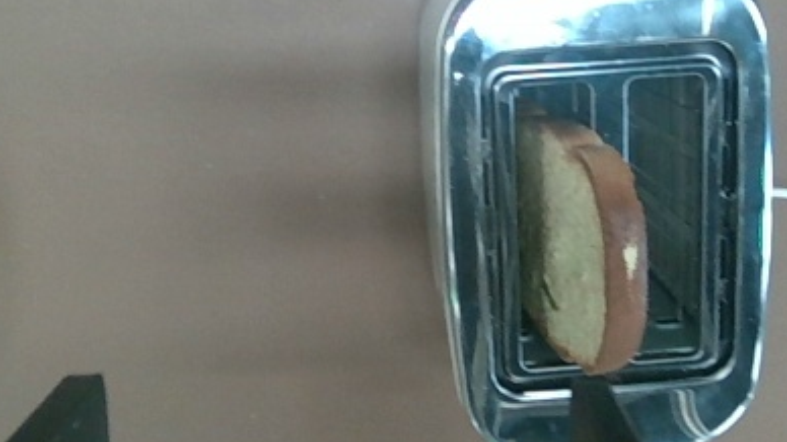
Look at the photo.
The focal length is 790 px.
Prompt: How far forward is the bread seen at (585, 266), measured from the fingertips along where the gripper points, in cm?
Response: About 16.5 cm, forward only.

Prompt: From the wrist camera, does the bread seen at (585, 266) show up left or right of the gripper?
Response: Hmm, right.

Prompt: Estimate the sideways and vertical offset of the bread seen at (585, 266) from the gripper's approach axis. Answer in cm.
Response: Go 9.1 cm to the right and 2.5 cm down.

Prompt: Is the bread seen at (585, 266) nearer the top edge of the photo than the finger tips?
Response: Yes.

